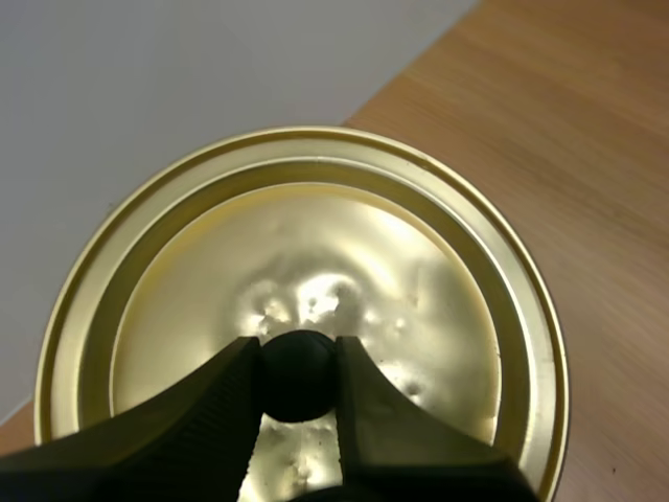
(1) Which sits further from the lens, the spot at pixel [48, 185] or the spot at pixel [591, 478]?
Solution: Checking the spot at pixel [591, 478] against the spot at pixel [48, 185], the farther from the camera turns out to be the spot at pixel [591, 478].
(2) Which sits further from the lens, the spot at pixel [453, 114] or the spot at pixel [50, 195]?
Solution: Checking the spot at pixel [50, 195] against the spot at pixel [453, 114], the farther from the camera turns out to be the spot at pixel [453, 114].
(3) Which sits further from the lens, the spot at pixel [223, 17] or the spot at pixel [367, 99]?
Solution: Checking the spot at pixel [367, 99] against the spot at pixel [223, 17], the farther from the camera turns out to be the spot at pixel [367, 99].
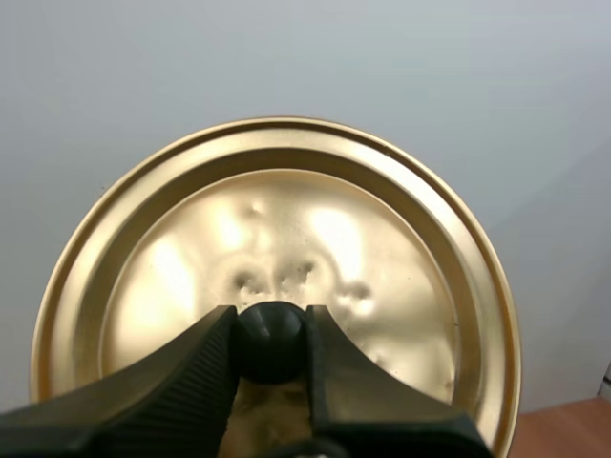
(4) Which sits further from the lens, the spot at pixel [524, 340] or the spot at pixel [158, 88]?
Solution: Checking the spot at pixel [158, 88] against the spot at pixel [524, 340], the farther from the camera turns out to be the spot at pixel [524, 340].
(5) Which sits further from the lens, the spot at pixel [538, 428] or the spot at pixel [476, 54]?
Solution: Checking the spot at pixel [476, 54] against the spot at pixel [538, 428], the farther from the camera turns out to be the spot at pixel [538, 428].
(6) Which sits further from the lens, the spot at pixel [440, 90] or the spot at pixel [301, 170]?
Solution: Checking the spot at pixel [301, 170] against the spot at pixel [440, 90], the farther from the camera turns out to be the spot at pixel [440, 90].
